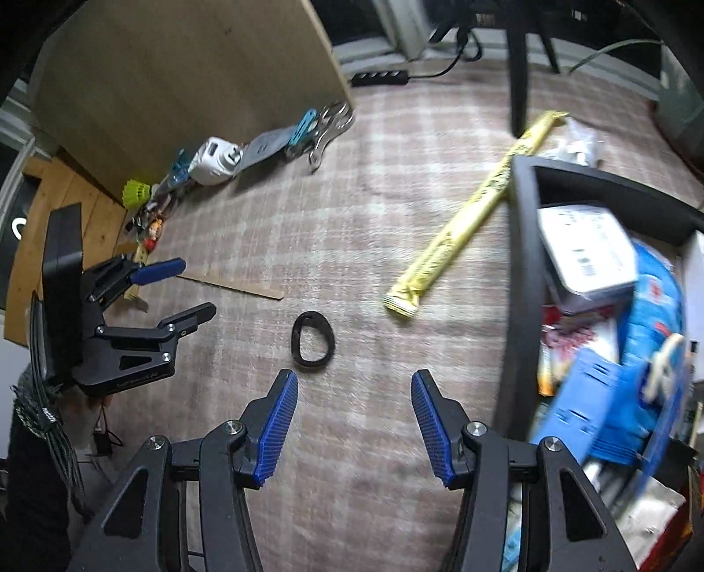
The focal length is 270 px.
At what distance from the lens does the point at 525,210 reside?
11.2 cm

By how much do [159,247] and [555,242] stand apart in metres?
0.440

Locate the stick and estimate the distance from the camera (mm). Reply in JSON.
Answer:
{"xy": [238, 286], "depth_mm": 231}

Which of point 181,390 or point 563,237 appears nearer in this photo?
point 563,237

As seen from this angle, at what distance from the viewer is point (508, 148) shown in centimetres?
16.4

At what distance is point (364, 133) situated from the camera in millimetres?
222

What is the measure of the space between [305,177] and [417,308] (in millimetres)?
159

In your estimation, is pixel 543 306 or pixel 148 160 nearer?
pixel 543 306

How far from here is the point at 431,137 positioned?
19.4cm

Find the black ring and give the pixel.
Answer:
(312, 339)

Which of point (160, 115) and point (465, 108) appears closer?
point (465, 108)

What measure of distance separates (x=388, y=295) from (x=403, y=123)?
6.48 inches

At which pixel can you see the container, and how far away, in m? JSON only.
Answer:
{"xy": [524, 273], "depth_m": 0.110}

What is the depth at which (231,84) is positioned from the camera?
0.208m

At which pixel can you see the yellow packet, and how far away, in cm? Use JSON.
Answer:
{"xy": [471, 215], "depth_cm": 15.6}

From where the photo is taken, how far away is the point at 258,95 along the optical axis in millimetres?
223

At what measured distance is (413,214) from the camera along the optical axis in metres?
0.184

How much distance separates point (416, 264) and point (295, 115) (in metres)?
0.219

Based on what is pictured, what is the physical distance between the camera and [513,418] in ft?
0.321

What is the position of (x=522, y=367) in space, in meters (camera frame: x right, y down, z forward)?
(0.076, 0.030, 0.101)

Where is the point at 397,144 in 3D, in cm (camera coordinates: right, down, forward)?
(4.0, -13.5, 20.4)
